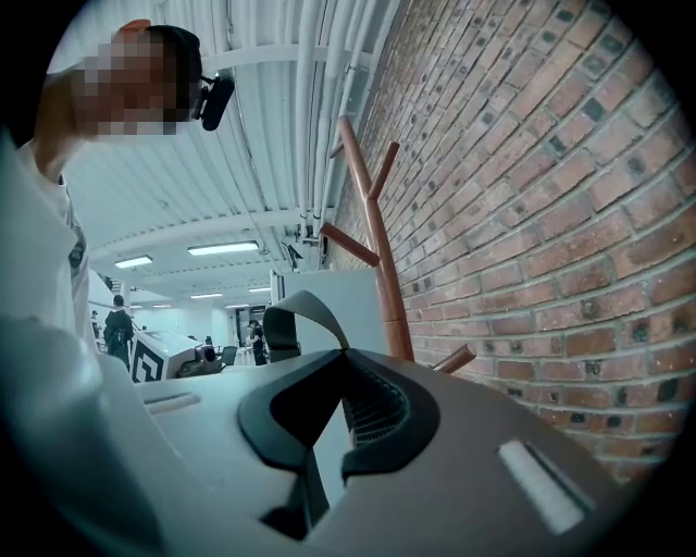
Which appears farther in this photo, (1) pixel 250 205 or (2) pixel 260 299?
(2) pixel 260 299

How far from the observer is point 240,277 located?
395.8 cm

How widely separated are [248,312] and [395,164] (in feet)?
16.246

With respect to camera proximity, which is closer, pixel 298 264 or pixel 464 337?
pixel 464 337

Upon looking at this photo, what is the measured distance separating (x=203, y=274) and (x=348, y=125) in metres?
5.180

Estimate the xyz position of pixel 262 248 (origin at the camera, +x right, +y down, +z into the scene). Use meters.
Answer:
(-1.484, -0.473, 2.652)

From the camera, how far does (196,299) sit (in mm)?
4118

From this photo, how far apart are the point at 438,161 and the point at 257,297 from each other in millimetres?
4956

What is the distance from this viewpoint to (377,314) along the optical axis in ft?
2.679

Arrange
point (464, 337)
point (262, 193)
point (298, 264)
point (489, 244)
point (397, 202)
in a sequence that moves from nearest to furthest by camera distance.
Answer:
point (489, 244) → point (464, 337) → point (397, 202) → point (262, 193) → point (298, 264)

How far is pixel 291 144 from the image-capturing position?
4.446 feet

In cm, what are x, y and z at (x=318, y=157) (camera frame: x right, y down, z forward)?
(-24.4, -97.8, 116.9)

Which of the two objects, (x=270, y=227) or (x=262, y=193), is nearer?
(x=262, y=193)

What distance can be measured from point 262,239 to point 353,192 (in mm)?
2002

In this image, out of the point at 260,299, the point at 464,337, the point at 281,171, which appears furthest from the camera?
the point at 260,299

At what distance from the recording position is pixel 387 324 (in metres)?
0.204

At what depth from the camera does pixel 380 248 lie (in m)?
0.223

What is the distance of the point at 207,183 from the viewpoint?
1.479 meters

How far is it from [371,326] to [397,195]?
2.114ft

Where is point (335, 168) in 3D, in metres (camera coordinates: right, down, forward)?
(-0.122, -1.077, 1.465)

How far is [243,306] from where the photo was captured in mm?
4308

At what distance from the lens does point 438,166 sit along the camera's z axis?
43.6 centimetres

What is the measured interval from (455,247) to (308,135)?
1256 mm
